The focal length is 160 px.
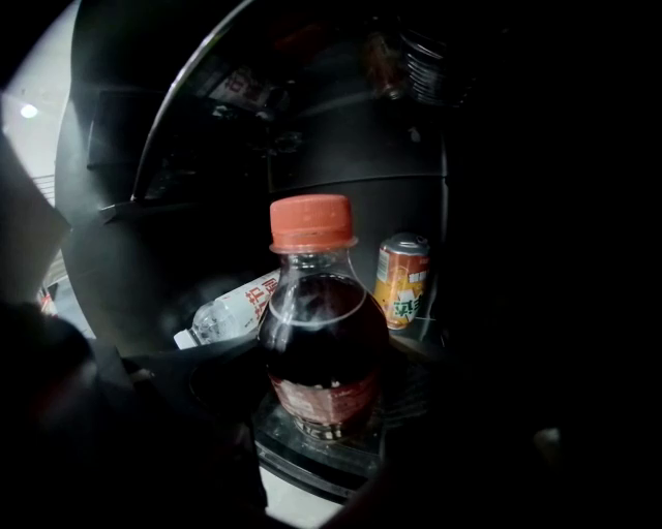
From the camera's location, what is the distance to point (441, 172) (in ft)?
0.553

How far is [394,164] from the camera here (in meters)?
0.193

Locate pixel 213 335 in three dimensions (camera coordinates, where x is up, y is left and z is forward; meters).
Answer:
(-0.100, 0.142, 0.163)

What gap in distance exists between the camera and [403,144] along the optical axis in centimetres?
17.9

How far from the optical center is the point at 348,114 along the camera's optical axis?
0.634ft

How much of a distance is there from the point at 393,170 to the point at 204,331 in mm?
333

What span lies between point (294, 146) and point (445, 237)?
28.2cm

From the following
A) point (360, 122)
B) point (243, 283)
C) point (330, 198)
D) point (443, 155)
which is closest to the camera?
point (330, 198)

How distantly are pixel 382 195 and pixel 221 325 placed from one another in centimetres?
28.4

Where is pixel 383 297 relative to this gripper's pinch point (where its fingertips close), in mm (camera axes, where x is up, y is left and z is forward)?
(-1, -87, 97)

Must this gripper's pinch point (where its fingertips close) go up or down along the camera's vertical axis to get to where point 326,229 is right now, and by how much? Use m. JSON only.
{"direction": "up", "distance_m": 0.063}

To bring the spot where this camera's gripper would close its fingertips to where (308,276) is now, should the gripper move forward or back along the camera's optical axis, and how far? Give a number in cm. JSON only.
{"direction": "back", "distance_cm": 4.3}

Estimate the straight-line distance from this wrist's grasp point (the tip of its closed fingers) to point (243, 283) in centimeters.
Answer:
19.7

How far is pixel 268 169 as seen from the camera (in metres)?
0.269

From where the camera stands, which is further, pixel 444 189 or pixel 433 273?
pixel 433 273

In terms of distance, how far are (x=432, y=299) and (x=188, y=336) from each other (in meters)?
0.340

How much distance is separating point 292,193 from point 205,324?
0.801 ft

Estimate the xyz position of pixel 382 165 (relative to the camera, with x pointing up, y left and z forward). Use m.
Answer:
(0.133, -0.083, 0.200)

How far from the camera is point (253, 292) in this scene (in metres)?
0.216

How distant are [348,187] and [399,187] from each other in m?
0.076

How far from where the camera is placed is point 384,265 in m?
0.194

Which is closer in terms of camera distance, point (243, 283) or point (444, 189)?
point (444, 189)

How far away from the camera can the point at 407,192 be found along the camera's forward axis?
0.196 metres

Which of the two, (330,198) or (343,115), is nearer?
(330,198)

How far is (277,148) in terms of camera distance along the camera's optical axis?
0.825 feet

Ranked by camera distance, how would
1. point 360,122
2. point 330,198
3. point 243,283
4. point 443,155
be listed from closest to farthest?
point 330,198 → point 443,155 → point 360,122 → point 243,283

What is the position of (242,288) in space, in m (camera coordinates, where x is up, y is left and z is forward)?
(-0.047, 0.122, 0.215)
